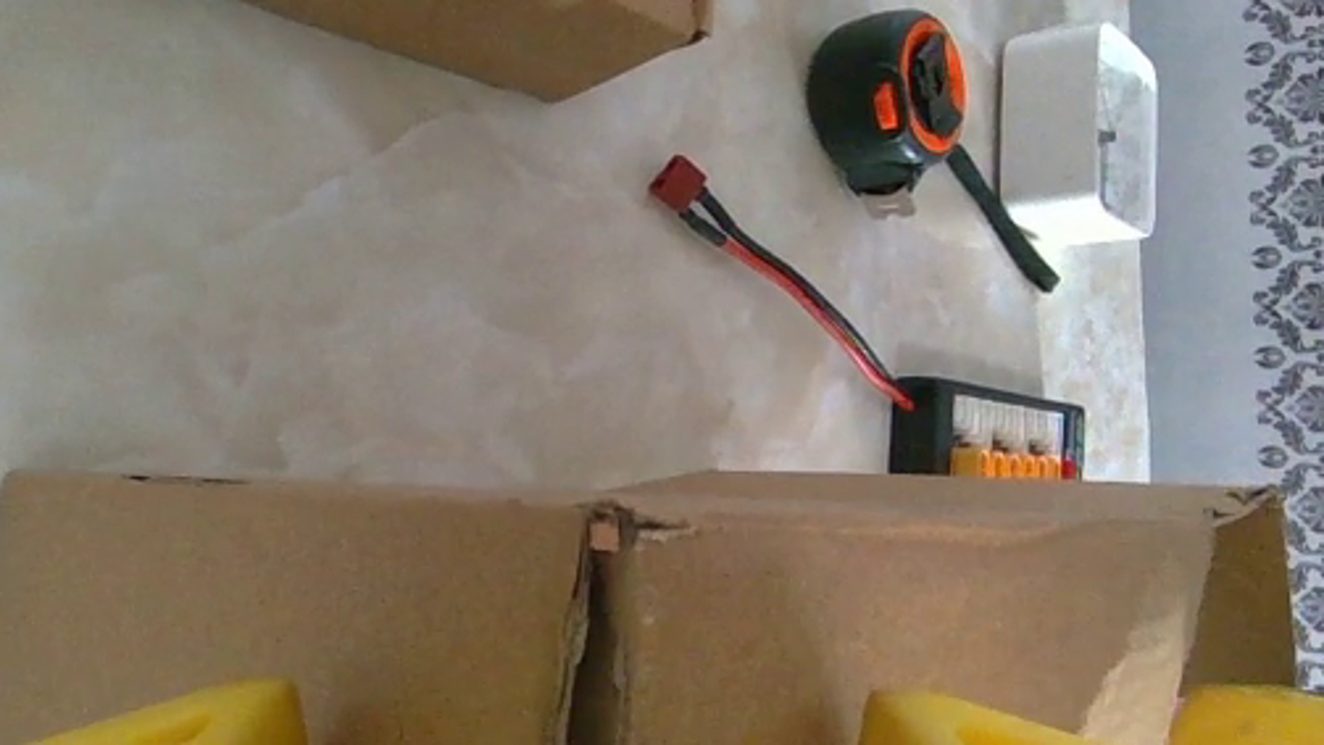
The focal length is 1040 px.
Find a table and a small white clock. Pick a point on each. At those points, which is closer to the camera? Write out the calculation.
Table: pixel (146, 246), depth ≈ 20.3 cm
Small white clock: pixel (1080, 127), depth ≈ 43.3 cm
Compare the depths: 20.3 < 43.3
Closer: table
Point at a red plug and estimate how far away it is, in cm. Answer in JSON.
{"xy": [680, 182], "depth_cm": 29.8}
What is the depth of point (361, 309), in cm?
23.6
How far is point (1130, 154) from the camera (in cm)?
47.8
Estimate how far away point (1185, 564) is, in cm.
16.3
